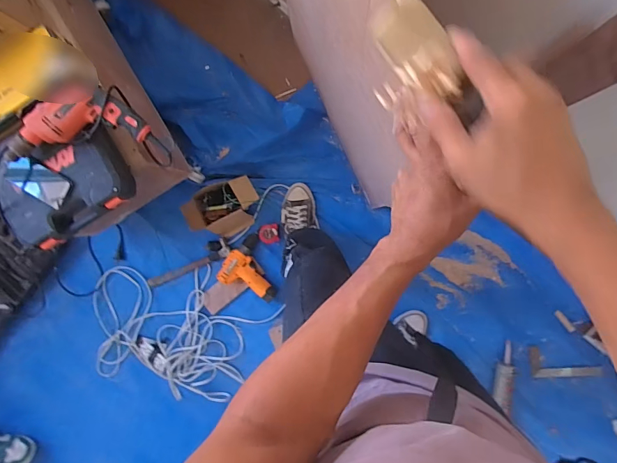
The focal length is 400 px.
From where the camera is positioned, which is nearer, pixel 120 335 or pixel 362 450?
pixel 362 450

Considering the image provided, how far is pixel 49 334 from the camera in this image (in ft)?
4.48

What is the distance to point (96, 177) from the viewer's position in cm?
85.7

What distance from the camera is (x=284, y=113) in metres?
1.27

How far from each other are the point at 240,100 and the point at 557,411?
1.39 meters

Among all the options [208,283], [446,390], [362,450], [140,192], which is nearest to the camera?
[362,450]

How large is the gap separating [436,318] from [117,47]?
129.2 centimetres

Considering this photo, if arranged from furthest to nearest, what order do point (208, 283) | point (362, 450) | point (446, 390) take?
point (208, 283) > point (446, 390) > point (362, 450)

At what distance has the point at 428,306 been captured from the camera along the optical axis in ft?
4.30

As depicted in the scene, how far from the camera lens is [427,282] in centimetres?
131.1

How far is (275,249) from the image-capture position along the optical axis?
51.35 inches

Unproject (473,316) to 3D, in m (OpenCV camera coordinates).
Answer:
(0.520, 0.269, 1.296)

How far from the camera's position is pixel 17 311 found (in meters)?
1.36

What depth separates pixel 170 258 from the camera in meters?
1.35

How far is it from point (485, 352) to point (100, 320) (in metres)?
1.28

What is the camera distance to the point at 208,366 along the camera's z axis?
1.33m

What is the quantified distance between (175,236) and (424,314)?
0.86 metres

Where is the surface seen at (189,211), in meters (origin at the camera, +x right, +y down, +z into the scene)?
(-0.362, -0.061, 1.215)

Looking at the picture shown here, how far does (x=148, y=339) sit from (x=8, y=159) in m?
0.75

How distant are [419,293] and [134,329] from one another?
3.181ft

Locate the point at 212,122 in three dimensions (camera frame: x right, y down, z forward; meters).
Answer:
(-0.308, -0.349, 1.276)

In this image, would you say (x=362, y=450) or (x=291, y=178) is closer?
(x=362, y=450)
